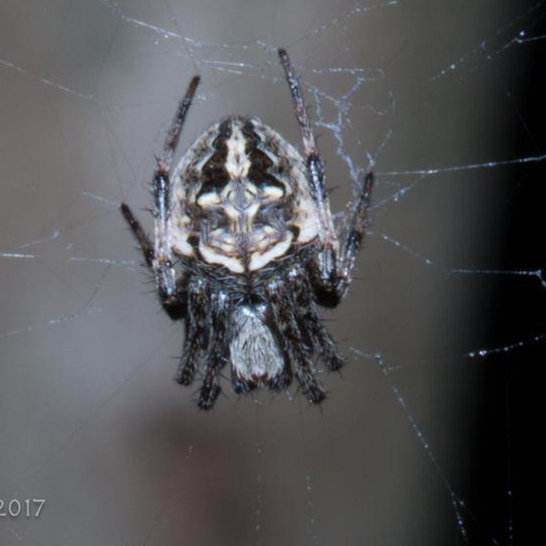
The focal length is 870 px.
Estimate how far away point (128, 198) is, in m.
0.034
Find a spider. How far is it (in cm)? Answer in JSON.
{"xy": [249, 252], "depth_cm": 2.5}
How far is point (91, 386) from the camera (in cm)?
3.5
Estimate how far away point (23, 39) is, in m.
0.034
